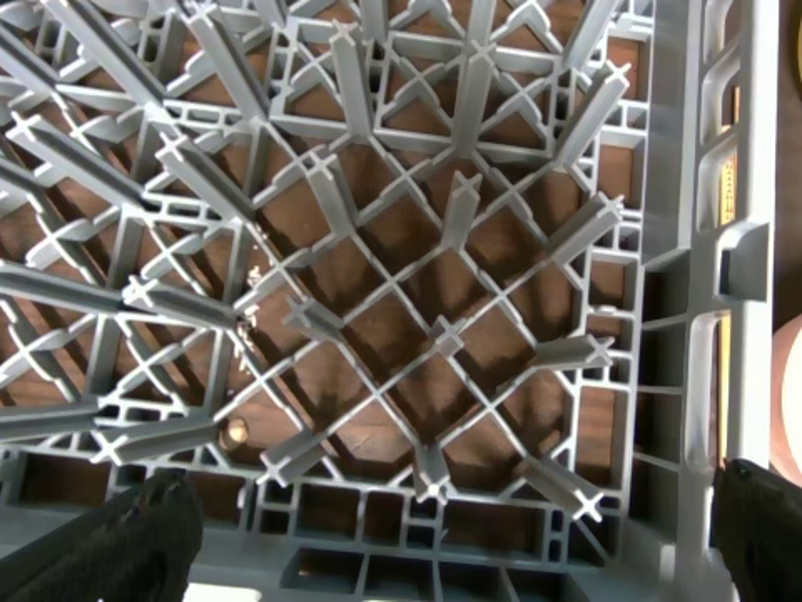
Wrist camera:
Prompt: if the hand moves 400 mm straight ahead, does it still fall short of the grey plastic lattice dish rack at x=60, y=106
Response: No

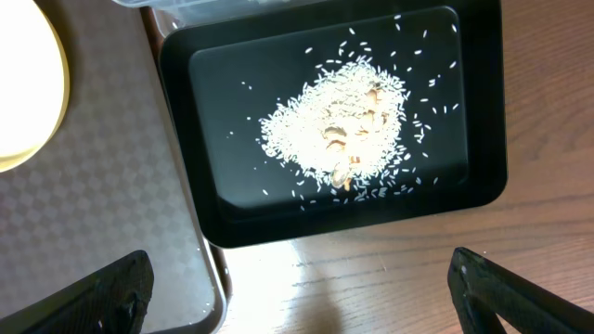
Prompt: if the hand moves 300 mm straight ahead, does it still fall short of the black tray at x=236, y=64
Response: No

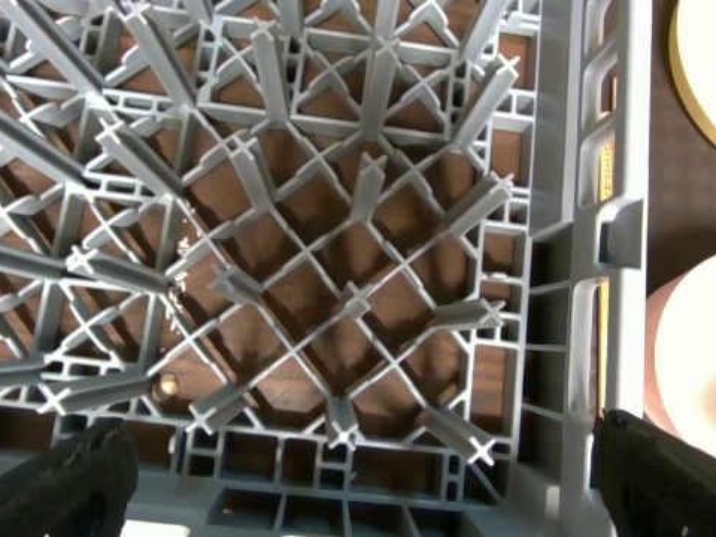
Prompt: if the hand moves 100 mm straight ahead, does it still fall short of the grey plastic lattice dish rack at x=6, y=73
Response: Yes

